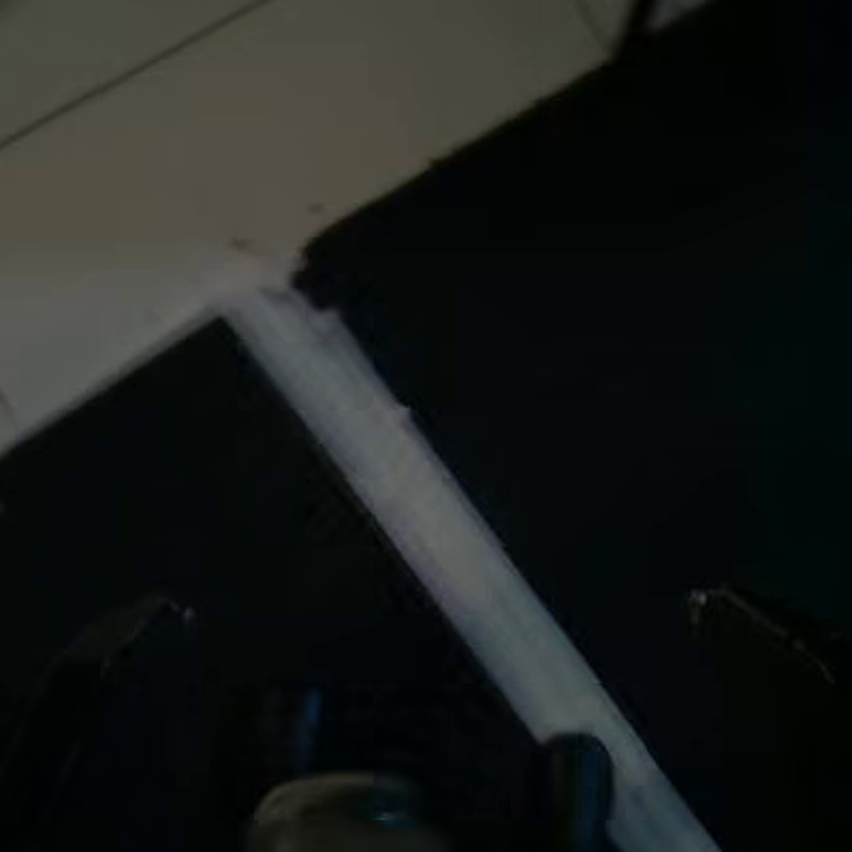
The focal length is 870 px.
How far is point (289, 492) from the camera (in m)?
0.647
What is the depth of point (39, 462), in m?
0.624
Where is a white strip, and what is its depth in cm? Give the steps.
Location: (438, 534)
Endpoints: (438, 606), (507, 555)
Size in pixels = sqrt((507 - 438)^2 + (606 - 555)^2) = 86 px
Actual size ≈ 6.7 cm
Depth = focal length * actual size / size in pixels = 870 * 6.7 / 86 = 67.8 cm
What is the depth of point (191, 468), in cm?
63.9
